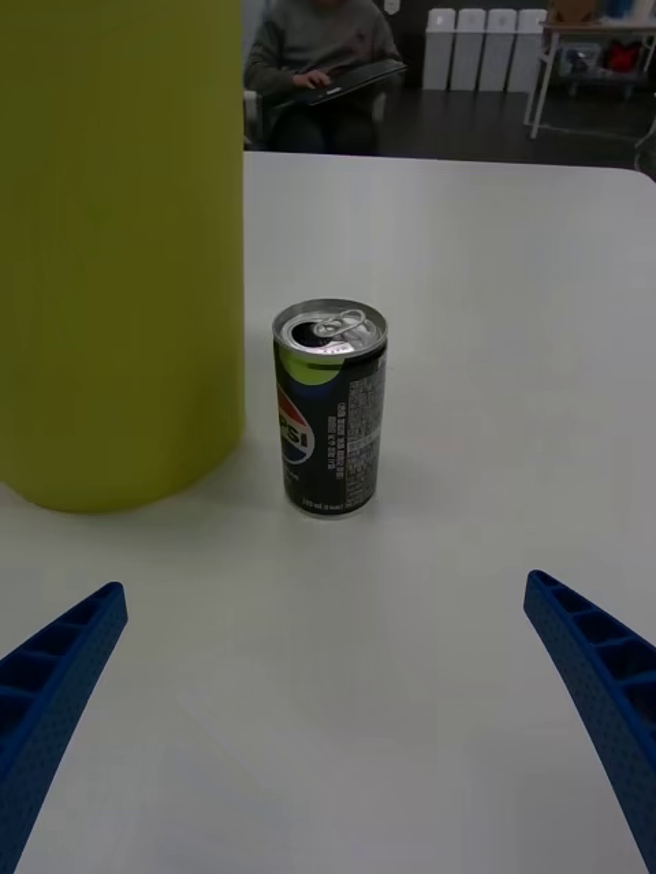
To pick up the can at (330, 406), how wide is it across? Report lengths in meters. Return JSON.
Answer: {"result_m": 0.050}
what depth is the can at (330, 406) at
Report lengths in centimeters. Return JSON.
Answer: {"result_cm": 23.9}
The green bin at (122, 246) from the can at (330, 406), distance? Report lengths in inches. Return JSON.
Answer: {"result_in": 4.2}
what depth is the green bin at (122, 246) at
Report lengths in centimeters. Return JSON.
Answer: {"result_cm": 20.6}
